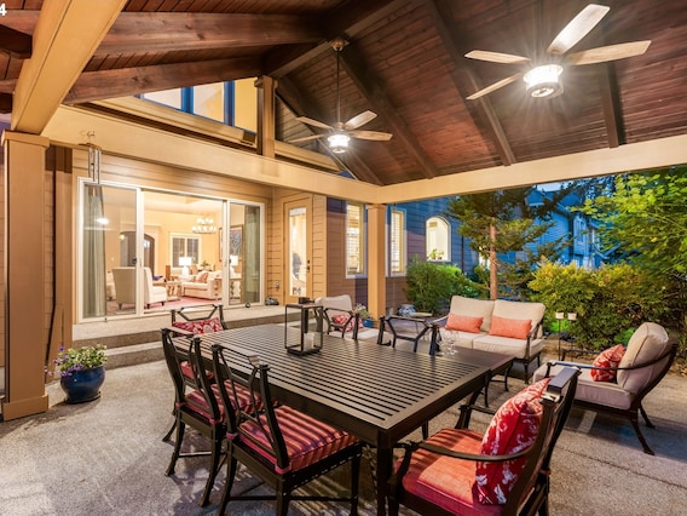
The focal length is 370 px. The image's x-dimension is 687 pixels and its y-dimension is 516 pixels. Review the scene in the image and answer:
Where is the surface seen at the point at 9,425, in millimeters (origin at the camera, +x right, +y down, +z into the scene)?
(-2892, 1449, 3128)

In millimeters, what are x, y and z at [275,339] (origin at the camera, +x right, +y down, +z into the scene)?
(-590, 704, 3148)

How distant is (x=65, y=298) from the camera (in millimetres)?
4431

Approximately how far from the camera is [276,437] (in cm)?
167

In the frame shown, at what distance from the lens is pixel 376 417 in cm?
161

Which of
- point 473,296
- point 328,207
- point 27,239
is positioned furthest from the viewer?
point 473,296

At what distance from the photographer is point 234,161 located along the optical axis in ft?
15.6

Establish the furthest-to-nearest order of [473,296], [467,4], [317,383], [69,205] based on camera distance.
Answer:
[473,296] > [69,205] > [467,4] > [317,383]

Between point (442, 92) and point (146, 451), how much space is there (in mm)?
5106

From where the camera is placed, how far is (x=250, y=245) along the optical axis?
814 cm

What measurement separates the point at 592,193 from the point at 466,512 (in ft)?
42.7

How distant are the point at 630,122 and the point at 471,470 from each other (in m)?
4.76

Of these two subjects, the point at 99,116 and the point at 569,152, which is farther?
the point at 569,152

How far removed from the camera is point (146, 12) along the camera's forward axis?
3.21 meters

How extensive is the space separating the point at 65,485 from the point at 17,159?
2740mm

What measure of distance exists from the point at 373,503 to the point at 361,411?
3.10ft

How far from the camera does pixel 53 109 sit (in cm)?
288

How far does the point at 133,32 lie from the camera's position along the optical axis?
3096 mm

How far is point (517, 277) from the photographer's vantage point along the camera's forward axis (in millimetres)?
8241

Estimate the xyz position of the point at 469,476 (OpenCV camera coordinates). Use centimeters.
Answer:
(55, 96, 161)

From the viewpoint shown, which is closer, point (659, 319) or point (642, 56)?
point (642, 56)

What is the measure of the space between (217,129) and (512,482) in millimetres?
7036

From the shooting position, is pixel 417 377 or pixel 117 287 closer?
pixel 417 377
